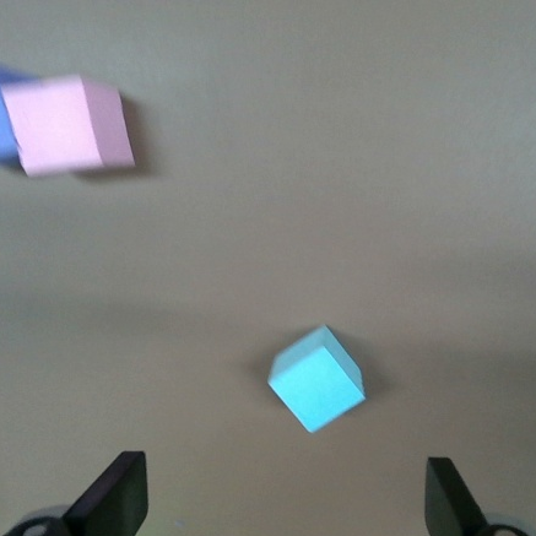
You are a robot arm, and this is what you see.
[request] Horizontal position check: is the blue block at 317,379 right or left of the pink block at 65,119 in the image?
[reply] Right.
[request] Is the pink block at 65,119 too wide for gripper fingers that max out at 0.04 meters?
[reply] Yes.
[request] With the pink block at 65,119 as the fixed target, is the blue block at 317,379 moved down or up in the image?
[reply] Up.
